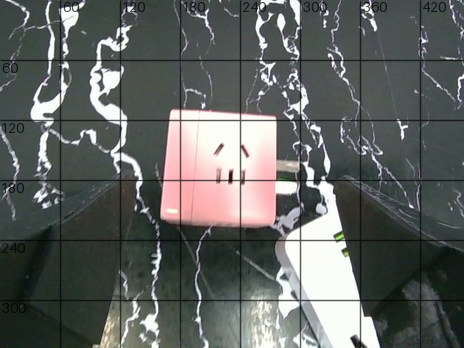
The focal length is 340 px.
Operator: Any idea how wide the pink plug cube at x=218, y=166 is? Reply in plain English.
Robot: 58 mm, roughly.
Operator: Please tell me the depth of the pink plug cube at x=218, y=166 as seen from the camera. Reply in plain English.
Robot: It's roughly 179 mm from the lens.
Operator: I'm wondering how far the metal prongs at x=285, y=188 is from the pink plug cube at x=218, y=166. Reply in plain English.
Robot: approx 46 mm
